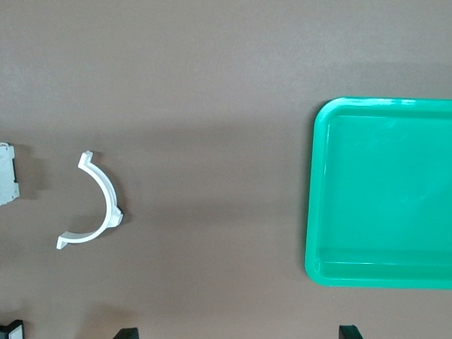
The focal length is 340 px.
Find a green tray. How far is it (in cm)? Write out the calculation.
Position in the image: (426, 185)
Edges: (421, 288), (426, 99)
Apparent size = sqrt((426 - 421)**2 + (288 - 99)**2) = 189 px
Actual size ~ 26.7 cm
Distance from the camera = focal length * actual size / apparent size = 340 * 26.7 / 189 = 48.0 cm
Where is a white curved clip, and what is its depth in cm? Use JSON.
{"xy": [113, 218], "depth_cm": 48.1}
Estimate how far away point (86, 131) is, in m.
0.459
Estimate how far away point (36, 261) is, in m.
0.523
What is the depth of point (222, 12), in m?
0.411
